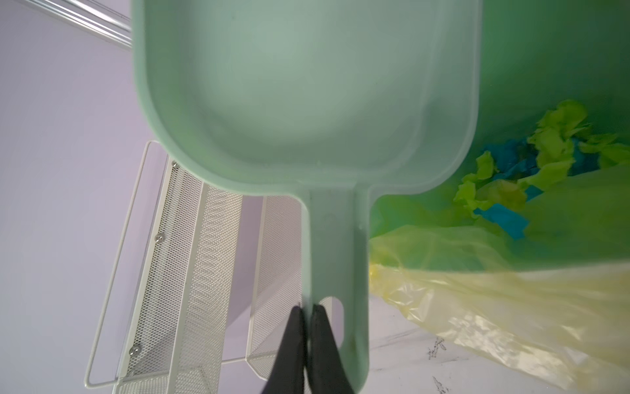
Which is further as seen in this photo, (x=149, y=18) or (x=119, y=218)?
(x=119, y=218)

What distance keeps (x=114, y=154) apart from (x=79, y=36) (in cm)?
18.2

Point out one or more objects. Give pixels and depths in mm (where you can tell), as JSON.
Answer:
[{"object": "green bin", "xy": [532, 68]}, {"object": "pale green dustpan", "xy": [306, 102], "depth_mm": 100}]

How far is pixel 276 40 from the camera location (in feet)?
0.299

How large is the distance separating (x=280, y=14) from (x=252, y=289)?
1.352 feet

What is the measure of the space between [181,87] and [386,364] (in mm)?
500

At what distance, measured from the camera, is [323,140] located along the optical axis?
0.343 ft

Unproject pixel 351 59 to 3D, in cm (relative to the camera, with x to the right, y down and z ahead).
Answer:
(1.9, -5.8, 10.2)

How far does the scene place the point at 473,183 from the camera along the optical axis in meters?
0.296

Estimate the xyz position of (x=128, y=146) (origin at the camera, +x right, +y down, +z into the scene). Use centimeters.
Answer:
(-29.4, -7.3, 36.1)

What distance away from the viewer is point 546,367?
0.413 ft

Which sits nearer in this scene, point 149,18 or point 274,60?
point 149,18

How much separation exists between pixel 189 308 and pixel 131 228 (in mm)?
194

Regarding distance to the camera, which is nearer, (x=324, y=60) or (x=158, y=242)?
(x=324, y=60)

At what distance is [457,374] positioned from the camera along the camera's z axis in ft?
1.032

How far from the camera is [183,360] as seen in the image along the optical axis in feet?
0.724

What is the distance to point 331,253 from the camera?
90mm

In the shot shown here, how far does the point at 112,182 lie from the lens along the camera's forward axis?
341 mm
